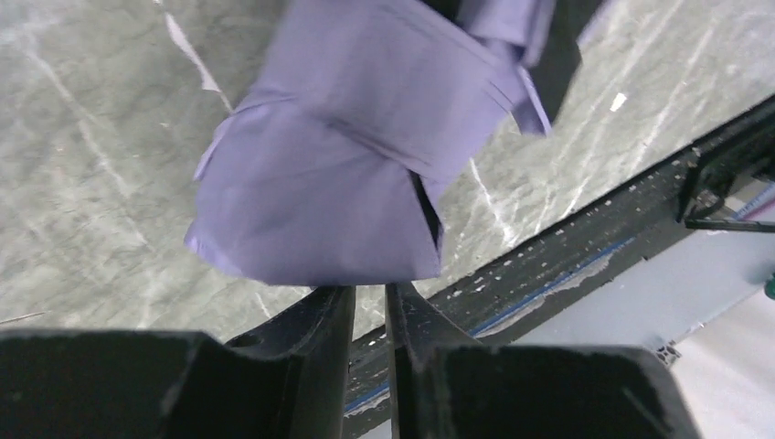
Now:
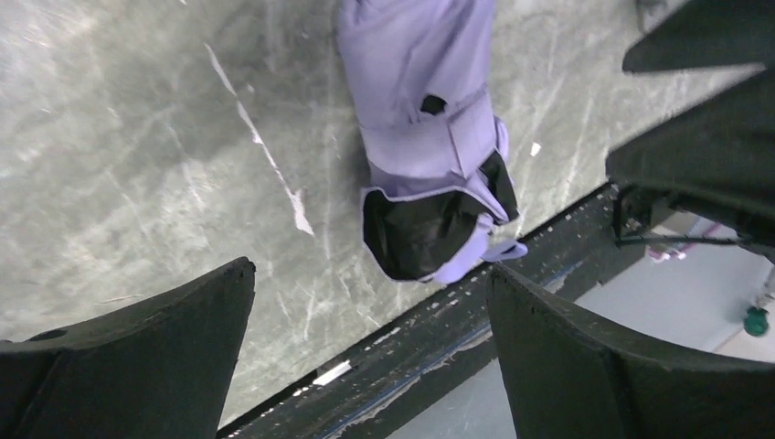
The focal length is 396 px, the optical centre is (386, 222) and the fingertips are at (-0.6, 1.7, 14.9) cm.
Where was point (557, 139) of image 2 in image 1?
[650, 88]
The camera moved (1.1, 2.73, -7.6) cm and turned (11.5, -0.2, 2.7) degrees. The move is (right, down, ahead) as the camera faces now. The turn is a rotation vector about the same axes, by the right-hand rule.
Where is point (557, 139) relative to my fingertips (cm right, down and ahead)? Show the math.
In image 1: (650, 88)
Lens distortion: small
With the camera's turn undone = (650, 88) rotated by (-11.5, 0.2, -2.7) degrees = (635, 160)
Parallax in x = 635 − 557 = 78 px
Pixels from centre = 635 − 386 = 249 px
Depth = (focal length × move right − pixels from centre × move ahead) ÷ parallax = (396 × 1.1 − 249 × (-7.6)) ÷ 78 = (435.6 − (-1892.4)) ÷ 78 = 2328 ÷ 78 = 29.8 cm
Right of the camera = (x − centre x) × depth ÷ focal length = (557 − 386) × 29.8 ÷ 396 = 12.9 cm
Down from the camera = (y − centre y) × depth ÷ focal length = (139 − 222) × 29.8 ÷ 396 = -6.2 cm
Offset = (right, down, depth) − fingertips = (12.9, -6.2, 29.8) − (-0.6, 1.7, 14.9) = (13.5, -7.9, 14.9) cm
Between the fingers? no
